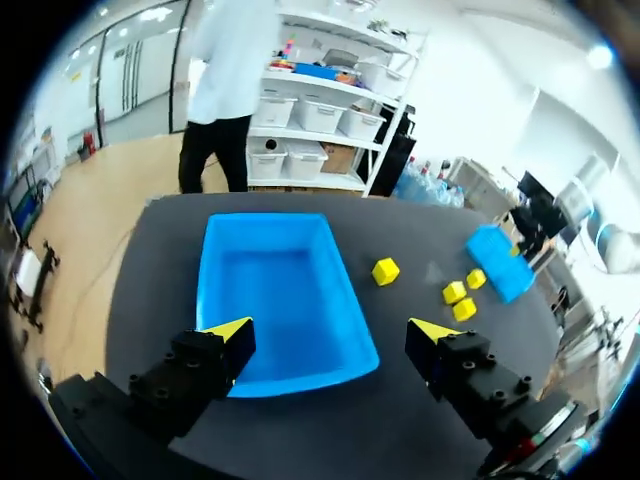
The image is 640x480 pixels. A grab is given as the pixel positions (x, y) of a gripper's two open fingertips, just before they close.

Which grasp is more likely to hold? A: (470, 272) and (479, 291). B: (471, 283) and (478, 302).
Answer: A

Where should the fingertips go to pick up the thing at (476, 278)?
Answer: [[464, 270], [483, 291]]

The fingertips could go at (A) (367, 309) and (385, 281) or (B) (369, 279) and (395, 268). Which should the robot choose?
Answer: B

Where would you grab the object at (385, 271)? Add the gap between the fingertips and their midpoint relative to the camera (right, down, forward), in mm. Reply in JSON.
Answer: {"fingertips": [[368, 276], [399, 281]], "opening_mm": 61, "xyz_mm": [93, 59, 345]}

